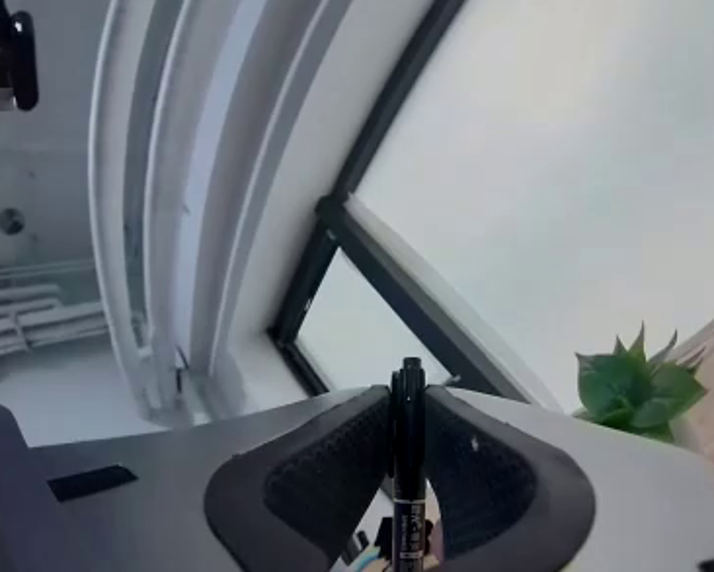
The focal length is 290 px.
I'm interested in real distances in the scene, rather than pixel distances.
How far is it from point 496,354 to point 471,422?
94.2 centimetres

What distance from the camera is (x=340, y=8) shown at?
0.615 m

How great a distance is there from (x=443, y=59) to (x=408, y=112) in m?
0.220

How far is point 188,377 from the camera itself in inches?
75.79

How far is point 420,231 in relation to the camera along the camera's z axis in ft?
3.286

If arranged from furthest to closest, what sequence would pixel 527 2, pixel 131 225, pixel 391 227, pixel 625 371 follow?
1. pixel 131 225
2. pixel 391 227
3. pixel 527 2
4. pixel 625 371

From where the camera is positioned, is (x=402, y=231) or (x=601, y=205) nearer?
(x=601, y=205)

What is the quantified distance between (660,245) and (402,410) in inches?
33.35

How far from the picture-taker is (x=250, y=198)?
3.580 feet

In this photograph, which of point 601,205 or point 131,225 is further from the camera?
point 131,225

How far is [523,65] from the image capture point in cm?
61.8

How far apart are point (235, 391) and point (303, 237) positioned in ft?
3.400

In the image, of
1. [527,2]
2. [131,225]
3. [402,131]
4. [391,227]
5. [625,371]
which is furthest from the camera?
[131,225]

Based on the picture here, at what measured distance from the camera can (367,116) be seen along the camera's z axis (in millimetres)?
964

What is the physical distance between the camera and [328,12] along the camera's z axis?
0.648 meters

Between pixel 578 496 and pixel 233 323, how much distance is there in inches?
61.45

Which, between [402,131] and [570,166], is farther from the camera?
[402,131]

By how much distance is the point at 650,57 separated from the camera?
37.9 centimetres

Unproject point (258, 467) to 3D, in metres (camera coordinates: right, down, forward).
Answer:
(-0.024, 0.043, 0.065)

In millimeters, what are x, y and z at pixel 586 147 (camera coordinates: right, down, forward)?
(597, -356, 576)

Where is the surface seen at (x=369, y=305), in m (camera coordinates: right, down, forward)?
(0.051, 0.081, 1.213)

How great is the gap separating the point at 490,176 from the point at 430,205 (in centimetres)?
23.3

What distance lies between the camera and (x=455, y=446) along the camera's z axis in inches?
3.54
